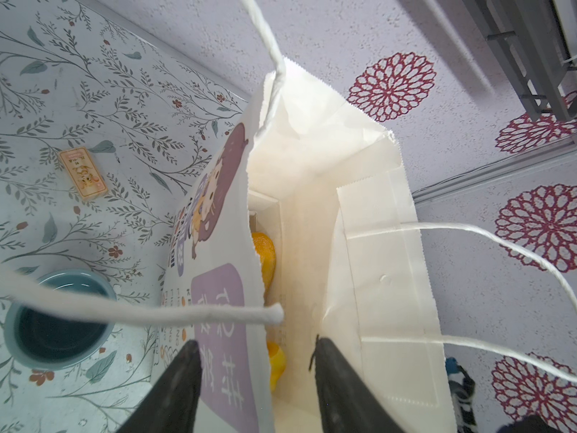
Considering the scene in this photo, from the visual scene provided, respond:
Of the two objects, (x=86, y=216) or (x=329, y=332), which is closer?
(x=329, y=332)

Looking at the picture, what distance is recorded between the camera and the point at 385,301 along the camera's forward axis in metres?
0.186

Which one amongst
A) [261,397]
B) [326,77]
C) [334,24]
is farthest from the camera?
[326,77]

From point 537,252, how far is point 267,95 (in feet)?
2.849

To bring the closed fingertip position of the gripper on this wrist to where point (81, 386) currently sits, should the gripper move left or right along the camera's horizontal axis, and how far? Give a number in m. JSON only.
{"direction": "left", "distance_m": 0.204}

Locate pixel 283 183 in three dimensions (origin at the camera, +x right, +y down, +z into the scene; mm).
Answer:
(-7, -33, 258)

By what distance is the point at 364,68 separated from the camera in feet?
1.640

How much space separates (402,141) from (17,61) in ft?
2.536

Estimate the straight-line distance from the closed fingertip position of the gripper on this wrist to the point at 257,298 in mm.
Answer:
22

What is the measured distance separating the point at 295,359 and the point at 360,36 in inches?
19.41

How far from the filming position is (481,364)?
0.714m

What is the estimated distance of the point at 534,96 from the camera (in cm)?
43.5

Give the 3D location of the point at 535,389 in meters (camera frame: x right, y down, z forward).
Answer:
(0.570, 0.376, 0.637)

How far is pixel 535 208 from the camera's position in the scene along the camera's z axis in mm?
712

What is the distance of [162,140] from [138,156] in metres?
0.047

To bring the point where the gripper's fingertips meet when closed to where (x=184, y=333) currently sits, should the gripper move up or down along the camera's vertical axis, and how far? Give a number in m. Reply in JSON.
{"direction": "down", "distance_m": 0.043}

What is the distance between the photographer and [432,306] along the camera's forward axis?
0.570 feet

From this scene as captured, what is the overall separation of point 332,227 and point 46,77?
39.4cm

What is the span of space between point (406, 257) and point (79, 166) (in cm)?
35.5

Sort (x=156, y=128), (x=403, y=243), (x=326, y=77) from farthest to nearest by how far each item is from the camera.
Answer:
(x=326, y=77) → (x=156, y=128) → (x=403, y=243)

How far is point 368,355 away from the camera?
7.18 inches

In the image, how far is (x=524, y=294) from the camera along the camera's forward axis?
690 millimetres

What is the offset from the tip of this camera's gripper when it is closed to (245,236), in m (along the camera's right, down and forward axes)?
(-0.006, -0.043, 0.004)

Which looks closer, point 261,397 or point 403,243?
point 261,397

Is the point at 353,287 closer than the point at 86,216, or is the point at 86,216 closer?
the point at 353,287

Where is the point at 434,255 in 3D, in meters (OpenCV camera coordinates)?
(0.478, 0.122, 0.866)

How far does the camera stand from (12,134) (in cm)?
24.0
